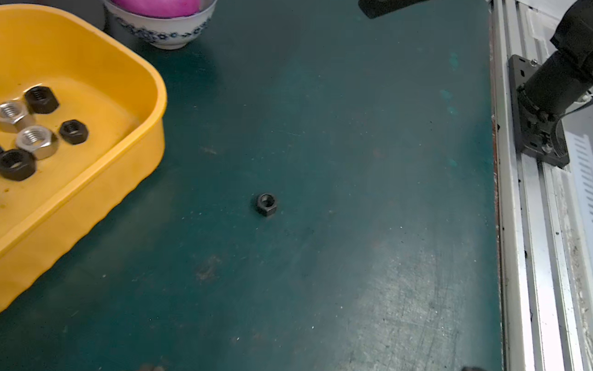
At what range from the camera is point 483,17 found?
558 mm

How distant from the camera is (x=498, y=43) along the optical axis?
0.518m

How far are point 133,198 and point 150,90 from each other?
83 mm

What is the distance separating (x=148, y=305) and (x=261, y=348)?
0.283 feet

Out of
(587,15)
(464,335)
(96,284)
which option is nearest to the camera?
(96,284)

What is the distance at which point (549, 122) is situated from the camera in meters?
0.406

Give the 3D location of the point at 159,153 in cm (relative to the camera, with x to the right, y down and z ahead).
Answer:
(-11.4, -2.3, 26.6)

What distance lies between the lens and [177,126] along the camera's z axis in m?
0.312

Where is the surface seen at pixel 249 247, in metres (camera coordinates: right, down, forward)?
(-0.040, 0.050, 0.259)

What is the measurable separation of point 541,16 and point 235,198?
68.9 centimetres

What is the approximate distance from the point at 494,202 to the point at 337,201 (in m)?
0.185

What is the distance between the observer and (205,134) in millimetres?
312

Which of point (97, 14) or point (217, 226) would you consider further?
point (97, 14)

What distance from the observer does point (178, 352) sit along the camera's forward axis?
8.31 inches

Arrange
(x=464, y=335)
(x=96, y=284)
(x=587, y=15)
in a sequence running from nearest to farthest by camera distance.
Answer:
(x=96, y=284), (x=464, y=335), (x=587, y=15)

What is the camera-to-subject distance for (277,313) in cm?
23.5

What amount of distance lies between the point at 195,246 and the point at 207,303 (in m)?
0.045

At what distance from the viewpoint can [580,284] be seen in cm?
29.5

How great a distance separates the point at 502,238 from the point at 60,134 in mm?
428

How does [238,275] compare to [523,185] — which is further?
[523,185]

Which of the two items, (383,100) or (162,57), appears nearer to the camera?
(162,57)

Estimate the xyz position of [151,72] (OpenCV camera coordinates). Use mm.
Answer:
(-110, -79, 249)

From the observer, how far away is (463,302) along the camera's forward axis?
26.6 cm
